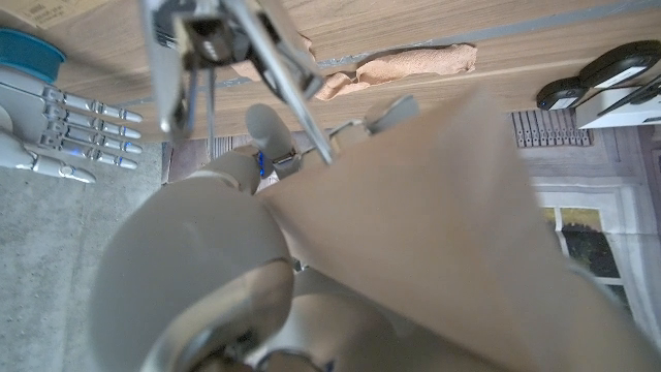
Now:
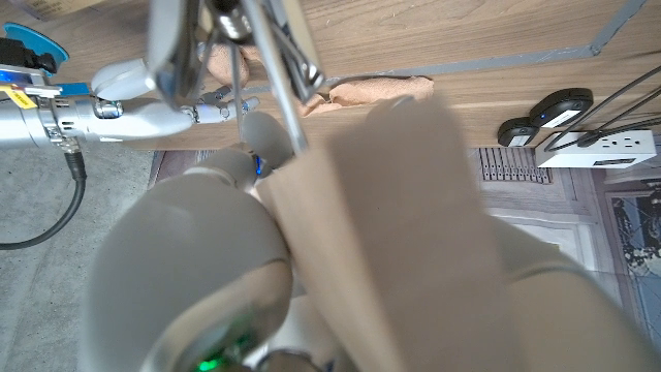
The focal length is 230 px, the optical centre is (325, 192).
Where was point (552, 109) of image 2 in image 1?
[611, 67]
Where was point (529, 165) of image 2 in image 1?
[567, 127]
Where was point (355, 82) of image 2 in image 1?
[387, 57]
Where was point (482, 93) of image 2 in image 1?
[531, 56]
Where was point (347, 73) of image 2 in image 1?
[378, 48]
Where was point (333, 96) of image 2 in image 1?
[359, 74]
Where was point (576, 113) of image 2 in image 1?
[641, 69]
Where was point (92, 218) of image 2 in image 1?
[114, 217]
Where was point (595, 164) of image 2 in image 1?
[645, 121]
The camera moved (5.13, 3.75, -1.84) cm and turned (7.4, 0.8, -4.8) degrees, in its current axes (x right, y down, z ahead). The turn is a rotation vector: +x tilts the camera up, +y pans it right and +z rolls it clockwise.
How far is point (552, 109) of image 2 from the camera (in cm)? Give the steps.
Same point in image 1: (611, 67)
Lens distortion: small, but non-square pixels can throw off triangulation
Estimated depth ≈ 37.0 cm
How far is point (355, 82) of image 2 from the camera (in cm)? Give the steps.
Same point in image 1: (387, 57)
Lens distortion: small, but non-square pixels can throw off triangulation
Estimated depth ≈ 39.2 cm
